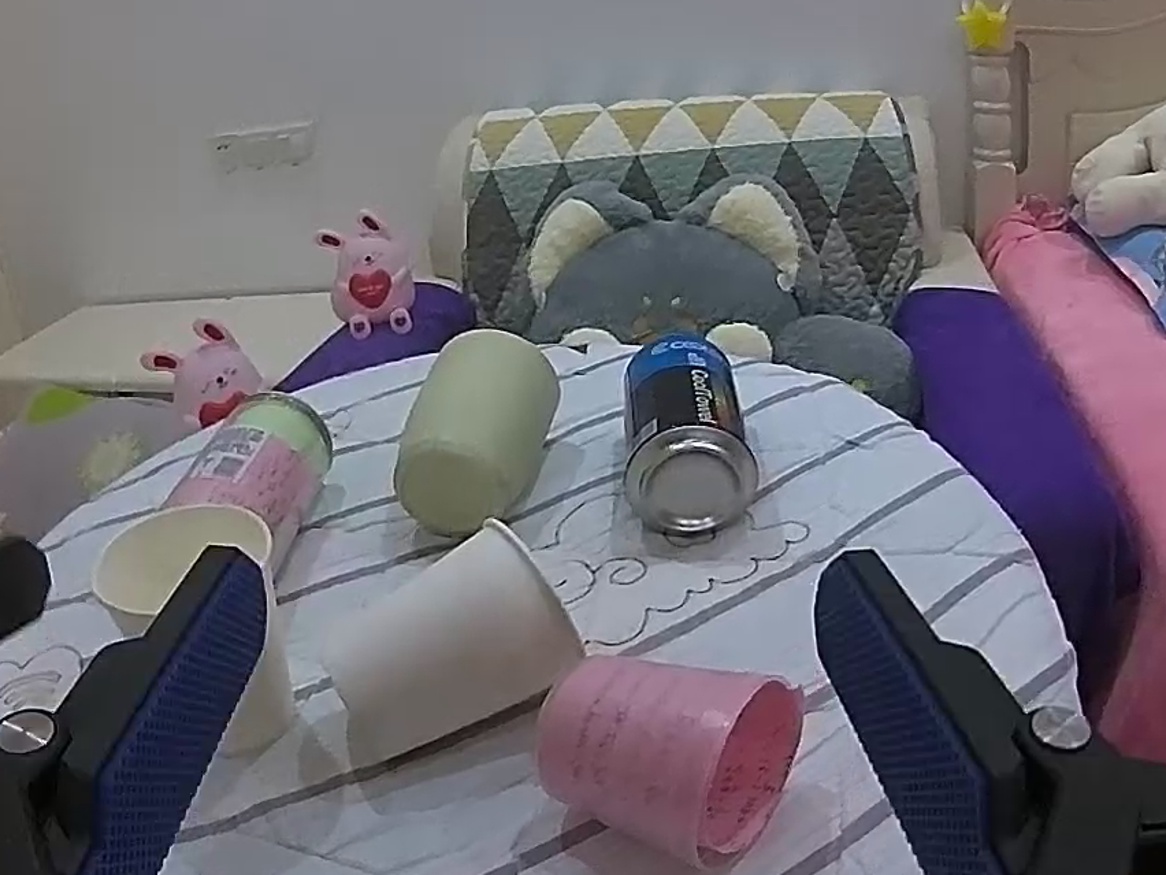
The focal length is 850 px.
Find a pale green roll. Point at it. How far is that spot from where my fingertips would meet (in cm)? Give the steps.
Where the fingertips would meet: at (543, 574), depth ~ 12.9 cm
Pale green roll: at (471, 449), depth ~ 40.7 cm
Ahead = object depth - fingertip depth = 40.7 - 12.9 = 27.8 cm
Right of the fingertips ~ -3.3 cm
Down from the fingertips ~ 1.6 cm
Distance = sqrt(ahead**2 + right**2 + down**2) = sqrt(27.8**2 + (-3.3)**2 + 1.6**2) = 28.0 cm
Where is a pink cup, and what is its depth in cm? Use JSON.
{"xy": [676, 757], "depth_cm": 21.7}
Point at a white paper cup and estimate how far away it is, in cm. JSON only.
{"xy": [137, 573], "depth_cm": 30.1}
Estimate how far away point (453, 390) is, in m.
0.444
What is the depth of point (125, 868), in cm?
6.7
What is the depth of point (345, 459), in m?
0.510
